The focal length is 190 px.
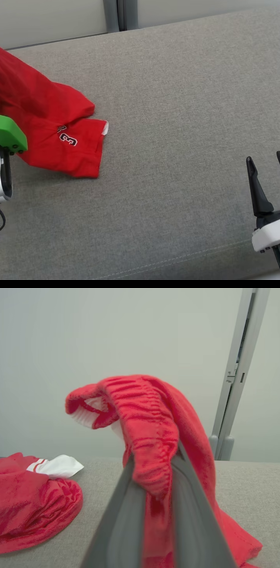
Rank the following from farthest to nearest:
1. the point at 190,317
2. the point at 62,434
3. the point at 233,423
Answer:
the point at 62,434, the point at 233,423, the point at 190,317

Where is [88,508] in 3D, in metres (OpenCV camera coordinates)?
(-0.084, 0.134, 0.324)

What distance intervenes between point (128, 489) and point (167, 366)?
0.620m

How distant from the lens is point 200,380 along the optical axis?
0.650 metres

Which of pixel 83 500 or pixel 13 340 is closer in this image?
pixel 83 500

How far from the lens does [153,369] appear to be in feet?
2.112

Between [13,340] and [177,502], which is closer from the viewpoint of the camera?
[177,502]

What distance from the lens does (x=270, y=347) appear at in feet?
1.878

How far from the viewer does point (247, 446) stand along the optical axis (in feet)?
2.539

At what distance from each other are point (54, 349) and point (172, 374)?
0.404 meters

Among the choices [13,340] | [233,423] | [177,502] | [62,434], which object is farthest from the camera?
[62,434]

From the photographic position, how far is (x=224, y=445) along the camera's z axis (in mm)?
772

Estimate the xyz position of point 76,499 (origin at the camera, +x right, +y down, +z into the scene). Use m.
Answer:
(-0.103, 0.116, 0.320)

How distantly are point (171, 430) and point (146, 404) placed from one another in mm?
15

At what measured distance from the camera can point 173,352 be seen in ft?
2.001

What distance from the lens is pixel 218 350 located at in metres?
0.593

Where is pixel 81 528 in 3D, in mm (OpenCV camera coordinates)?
(-87, 151, 295)

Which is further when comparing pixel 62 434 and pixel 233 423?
pixel 62 434

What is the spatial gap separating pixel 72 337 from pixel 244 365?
578mm

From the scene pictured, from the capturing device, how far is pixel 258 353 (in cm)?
58.6

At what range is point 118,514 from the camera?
2.43 inches

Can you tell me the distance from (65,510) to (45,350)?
0.554 metres

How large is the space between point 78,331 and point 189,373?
15.13 inches
